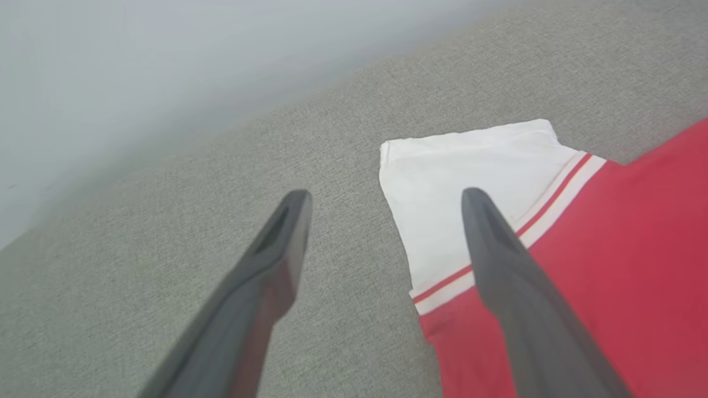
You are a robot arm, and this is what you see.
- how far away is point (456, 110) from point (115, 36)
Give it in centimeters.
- 35.5 cm.
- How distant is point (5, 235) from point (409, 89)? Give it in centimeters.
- 60.2 cm.
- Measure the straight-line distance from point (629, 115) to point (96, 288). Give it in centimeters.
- 45.4 cm.
